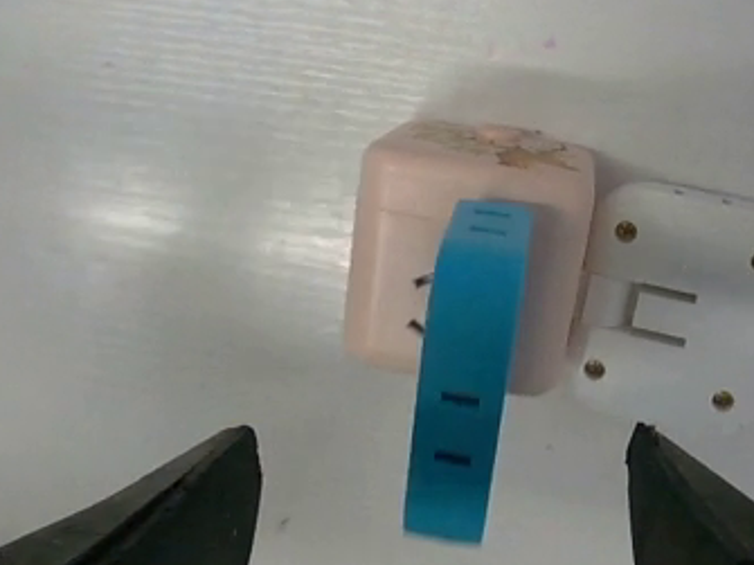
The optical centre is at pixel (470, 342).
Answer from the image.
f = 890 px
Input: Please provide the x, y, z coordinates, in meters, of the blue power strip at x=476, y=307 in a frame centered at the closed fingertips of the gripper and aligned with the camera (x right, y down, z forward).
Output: [0.006, -0.025, 0.009]
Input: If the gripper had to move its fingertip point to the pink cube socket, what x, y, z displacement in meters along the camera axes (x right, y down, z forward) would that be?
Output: [-0.005, -0.059, 0.059]
